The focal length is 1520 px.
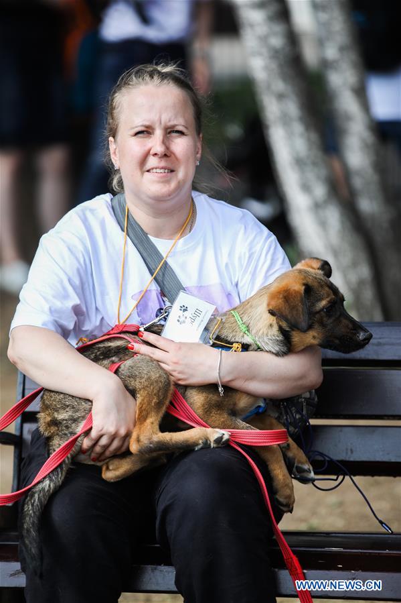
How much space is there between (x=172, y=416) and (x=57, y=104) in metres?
12.5

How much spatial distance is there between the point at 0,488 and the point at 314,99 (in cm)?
506

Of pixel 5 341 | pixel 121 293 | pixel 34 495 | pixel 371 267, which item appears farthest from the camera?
pixel 5 341

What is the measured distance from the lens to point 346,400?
6.64 metres

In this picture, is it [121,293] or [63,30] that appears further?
[63,30]

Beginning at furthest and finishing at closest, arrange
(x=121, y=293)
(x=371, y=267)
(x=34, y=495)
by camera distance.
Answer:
(x=371, y=267), (x=121, y=293), (x=34, y=495)

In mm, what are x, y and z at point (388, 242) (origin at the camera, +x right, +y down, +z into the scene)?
(1582, -496, 12812)

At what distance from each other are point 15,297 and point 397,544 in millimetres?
12500

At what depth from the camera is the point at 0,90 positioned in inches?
688

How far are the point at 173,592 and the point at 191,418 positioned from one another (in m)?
0.75

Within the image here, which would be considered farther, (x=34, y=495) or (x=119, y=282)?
(x=119, y=282)

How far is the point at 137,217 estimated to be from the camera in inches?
247

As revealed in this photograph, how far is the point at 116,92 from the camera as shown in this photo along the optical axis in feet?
20.7

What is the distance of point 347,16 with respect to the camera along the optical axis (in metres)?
12.8

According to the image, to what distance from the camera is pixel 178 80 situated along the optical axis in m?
6.14

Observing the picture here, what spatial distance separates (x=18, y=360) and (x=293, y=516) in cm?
421

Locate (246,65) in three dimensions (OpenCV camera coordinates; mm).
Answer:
(625, -3237, 20922)

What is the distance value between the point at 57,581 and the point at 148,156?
188 cm

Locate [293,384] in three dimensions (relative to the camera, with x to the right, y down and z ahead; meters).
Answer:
(0.35, 0.31, 5.79)

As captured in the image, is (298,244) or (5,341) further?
(5,341)

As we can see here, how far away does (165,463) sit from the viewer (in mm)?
5645

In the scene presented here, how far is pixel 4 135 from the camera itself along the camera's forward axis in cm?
1766

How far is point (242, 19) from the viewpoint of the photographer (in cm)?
1270
